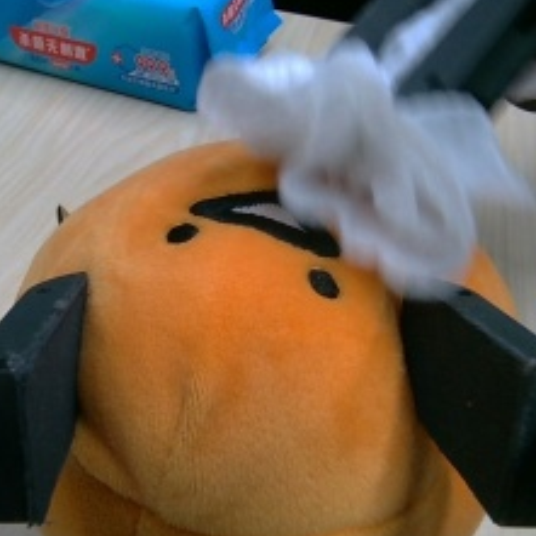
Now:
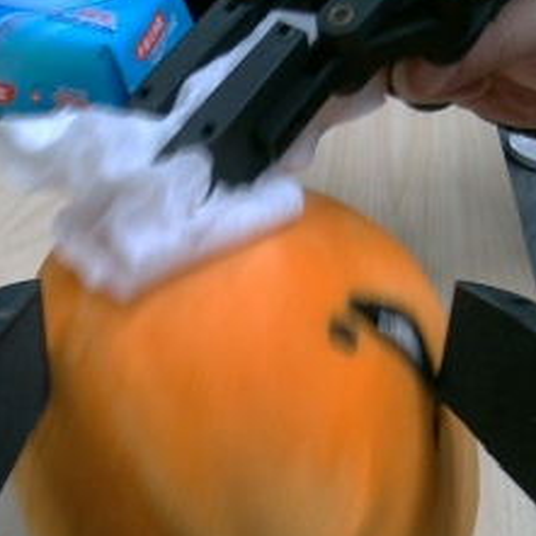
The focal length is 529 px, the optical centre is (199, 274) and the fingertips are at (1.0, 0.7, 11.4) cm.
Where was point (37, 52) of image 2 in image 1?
[124, 12]
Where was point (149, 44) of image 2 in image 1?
[232, 13]
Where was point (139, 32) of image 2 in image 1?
out of view
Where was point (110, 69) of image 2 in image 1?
[197, 32]
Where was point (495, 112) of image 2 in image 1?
out of view
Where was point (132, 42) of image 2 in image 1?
[218, 8]
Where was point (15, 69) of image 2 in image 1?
[99, 29]
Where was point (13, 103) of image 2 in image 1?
[93, 63]
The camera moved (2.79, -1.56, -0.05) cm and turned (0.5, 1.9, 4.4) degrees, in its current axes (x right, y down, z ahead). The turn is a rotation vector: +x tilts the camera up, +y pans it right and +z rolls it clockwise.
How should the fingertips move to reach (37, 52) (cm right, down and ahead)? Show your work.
In image 1: (124, 12)
Lens distortion: small
With the camera's turn undone = (124, 12) rotated by (-0.5, -1.9, -4.4) degrees = (87, 23)
Shift in x = 87 − 37 = 50 px
Pixels from centre = 87 − 199 = -112 px
Depth = (focal length × move right − pixels from centre × move ahead) / shift = (529 × 2.79 − (-112) × (-0.05)) / 50 = (1475.91 − 5.6) / 50 = 1470.31 / 50 = 29.4 cm
Right of the camera ≈ -9.1 cm
Down from the camera ≈ -12.5 cm
Offset = (right, down, depth) − fingertips = (-9.1, -12.5, 29.4) − (1.0, 0.7, 11.4) = (-10.1, -13.2, 18.0) cm
Would the fingertips close on that exact spot? no
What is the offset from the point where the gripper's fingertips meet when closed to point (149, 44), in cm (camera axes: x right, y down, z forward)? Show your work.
In image 1: (232, 13)
Lens distortion: small
With the camera's turn undone = (232, 13) rotated by (-0.5, -1.9, -4.4) degrees = (195, 18)
Shift in x = 195 − 149 = 46 px
Pixels from centre = 195 − 199 = -4 px
Depth = (focal length × move right − pixels from centre × move ahead) / shift = (529 × 2.79 − (-4) × (-0.05)) / 46 = (1475.91 − 0.2) / 46 = 1475.71 / 46 = 32.1 cm
Right of the camera = (x − centre x) × depth / focal length = (149 − 199) × 32.1 / 529 = -3.0 cm
Down from the camera = (y − centre y) × depth / focal length = (44 − 274) × 32.1 / 529 = -14.0 cm
Offset = (right, down, depth) − fingertips = (-3.0, -14.0, 32.1) − (1.0, 0.7, 11.4) = (-4.0, -14.7, 20.7) cm
Would the fingertips close on that exact spot? no
